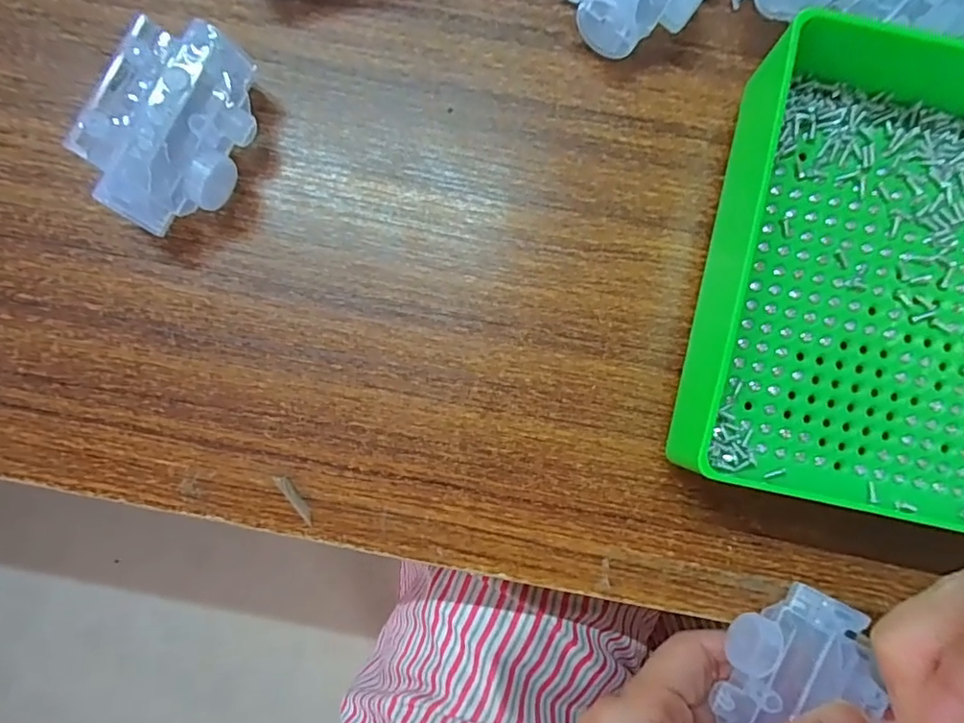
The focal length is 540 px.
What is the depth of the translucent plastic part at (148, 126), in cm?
18.9
